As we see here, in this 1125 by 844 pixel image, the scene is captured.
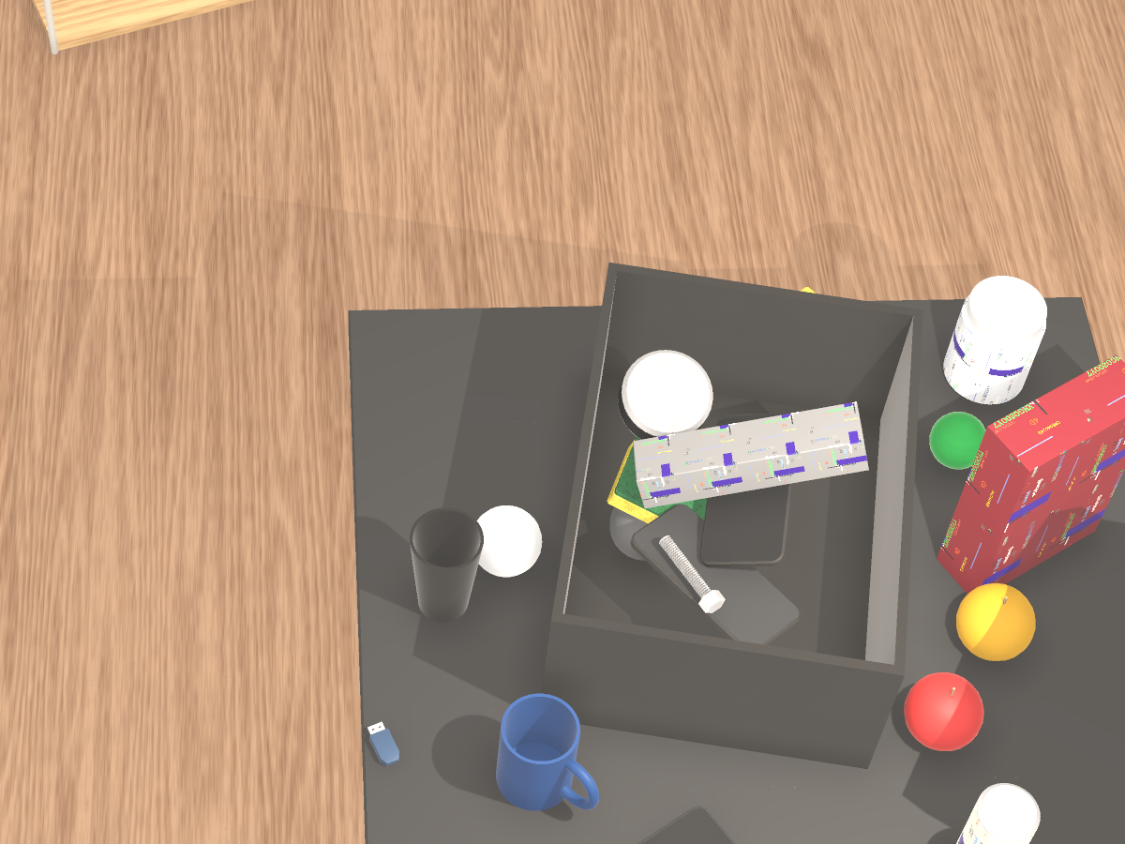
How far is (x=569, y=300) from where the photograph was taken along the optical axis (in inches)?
122.50

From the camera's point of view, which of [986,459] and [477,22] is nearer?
[986,459]

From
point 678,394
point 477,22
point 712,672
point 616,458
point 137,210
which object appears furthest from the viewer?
point 477,22

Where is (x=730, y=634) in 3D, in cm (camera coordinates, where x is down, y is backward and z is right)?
(18.7, -197.9, 14.8)

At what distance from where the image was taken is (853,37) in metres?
3.456

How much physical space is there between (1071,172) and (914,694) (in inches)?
59.36

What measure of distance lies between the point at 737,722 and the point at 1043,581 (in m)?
0.367

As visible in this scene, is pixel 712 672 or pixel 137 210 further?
pixel 137 210

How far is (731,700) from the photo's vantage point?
1959 millimetres

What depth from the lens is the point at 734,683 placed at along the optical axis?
6.350 ft

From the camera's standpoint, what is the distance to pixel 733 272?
10.376 ft

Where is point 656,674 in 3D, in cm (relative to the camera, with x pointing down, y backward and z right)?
(21.8, -194.2, 8.1)

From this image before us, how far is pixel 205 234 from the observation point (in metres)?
3.133

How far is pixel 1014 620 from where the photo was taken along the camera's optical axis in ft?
6.740

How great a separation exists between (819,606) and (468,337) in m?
0.455

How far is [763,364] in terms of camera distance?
2.208m

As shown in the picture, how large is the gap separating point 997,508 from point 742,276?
117.1 cm
